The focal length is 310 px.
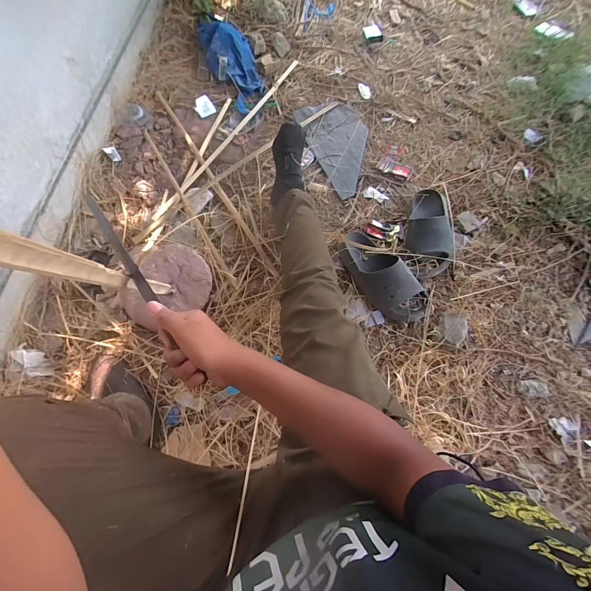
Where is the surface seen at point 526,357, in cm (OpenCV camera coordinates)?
(54.6, 14.5, 72.8)

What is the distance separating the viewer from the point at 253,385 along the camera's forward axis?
1.209 feet

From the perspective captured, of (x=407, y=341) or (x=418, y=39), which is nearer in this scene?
(x=407, y=341)

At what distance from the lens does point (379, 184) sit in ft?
3.057

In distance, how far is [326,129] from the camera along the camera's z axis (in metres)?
1.023

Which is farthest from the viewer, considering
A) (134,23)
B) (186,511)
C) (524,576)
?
(134,23)

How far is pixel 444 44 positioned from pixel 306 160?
680mm

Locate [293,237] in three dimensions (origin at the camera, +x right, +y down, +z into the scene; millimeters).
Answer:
(-5, -138, 737)

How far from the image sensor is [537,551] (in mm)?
194

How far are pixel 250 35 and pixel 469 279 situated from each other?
112.3 cm

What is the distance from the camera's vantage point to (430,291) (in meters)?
0.791

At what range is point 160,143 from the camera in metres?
1.004

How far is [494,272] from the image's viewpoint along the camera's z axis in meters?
0.793

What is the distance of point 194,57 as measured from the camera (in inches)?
43.35

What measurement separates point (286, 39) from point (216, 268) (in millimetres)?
944

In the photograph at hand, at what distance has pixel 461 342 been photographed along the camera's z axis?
0.723 m

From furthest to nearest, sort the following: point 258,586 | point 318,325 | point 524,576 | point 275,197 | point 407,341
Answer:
point 275,197
point 407,341
point 318,325
point 258,586
point 524,576

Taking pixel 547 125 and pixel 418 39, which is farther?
pixel 418 39

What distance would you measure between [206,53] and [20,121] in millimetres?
645

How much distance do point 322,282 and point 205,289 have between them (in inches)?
12.34

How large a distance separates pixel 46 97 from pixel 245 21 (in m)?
0.804

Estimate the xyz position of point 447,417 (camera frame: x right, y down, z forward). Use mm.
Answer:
(333, 268, 678)

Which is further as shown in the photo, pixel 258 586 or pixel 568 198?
pixel 568 198
